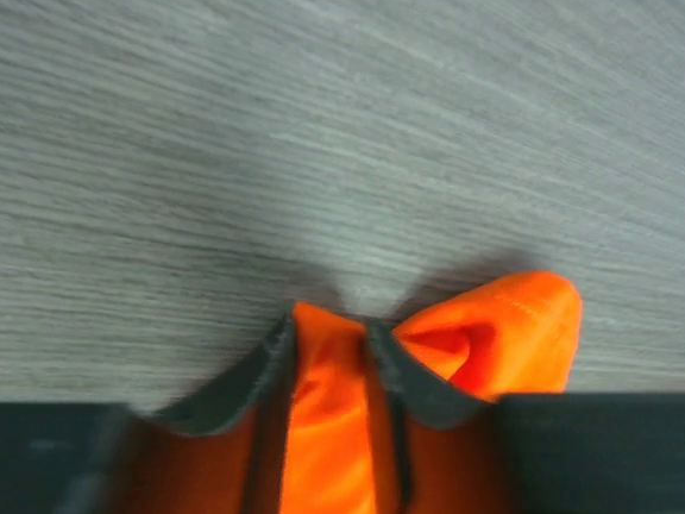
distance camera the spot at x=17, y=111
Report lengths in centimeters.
10.7
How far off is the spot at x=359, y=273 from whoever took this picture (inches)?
6.3
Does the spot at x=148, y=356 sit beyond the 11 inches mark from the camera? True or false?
false
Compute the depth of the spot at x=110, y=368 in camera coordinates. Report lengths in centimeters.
13.1
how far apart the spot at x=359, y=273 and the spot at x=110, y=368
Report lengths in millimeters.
81
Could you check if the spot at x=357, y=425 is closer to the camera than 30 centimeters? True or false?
true
